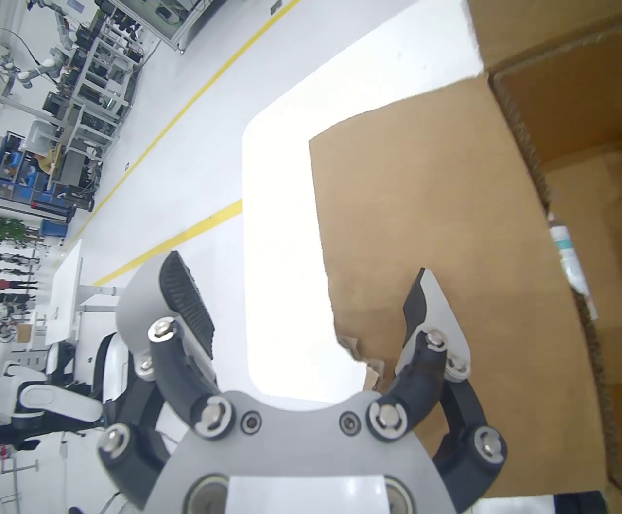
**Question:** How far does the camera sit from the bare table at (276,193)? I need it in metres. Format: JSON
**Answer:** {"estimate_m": 0.453}

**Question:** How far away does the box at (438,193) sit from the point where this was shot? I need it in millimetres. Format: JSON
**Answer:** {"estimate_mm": 132}

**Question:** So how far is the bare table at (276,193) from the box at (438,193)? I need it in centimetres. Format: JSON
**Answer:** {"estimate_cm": 35.7}

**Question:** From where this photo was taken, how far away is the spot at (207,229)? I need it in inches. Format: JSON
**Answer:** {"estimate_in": 67.8}

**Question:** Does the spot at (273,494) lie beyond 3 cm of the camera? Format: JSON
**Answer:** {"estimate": true}

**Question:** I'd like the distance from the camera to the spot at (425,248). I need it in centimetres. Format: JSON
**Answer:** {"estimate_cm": 13.0}

